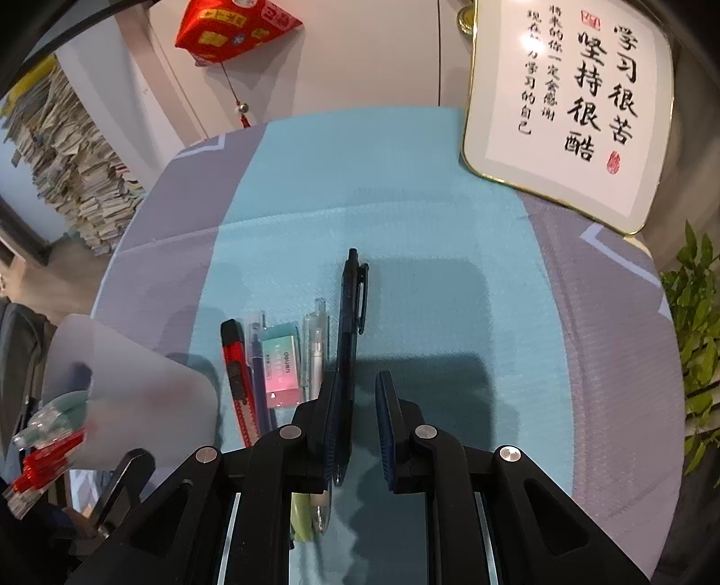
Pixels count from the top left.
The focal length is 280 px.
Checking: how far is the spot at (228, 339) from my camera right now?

About 160 mm.

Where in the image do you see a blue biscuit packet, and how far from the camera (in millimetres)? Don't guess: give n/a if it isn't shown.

n/a

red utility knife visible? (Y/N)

Y

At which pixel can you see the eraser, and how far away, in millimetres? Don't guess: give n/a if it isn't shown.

(281, 367), 146 mm

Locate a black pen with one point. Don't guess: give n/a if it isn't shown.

(351, 324)

